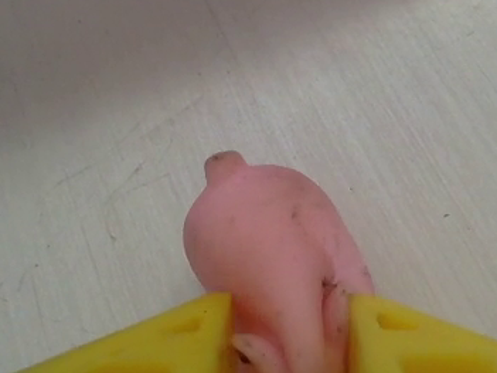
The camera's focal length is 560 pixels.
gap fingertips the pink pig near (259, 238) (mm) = 17
